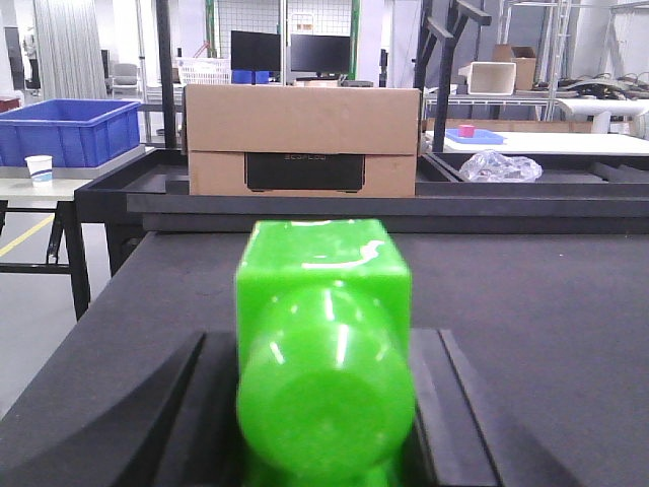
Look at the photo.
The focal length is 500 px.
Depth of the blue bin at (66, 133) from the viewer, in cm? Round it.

Roughly 139 cm

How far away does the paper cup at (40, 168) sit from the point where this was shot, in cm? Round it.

Roughly 134 cm

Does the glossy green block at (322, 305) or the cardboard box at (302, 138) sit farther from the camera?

The cardboard box

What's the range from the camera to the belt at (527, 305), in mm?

Roughly 735 mm

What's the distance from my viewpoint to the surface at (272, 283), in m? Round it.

Roughly 0.09 m

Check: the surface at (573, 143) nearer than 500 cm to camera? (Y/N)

Y

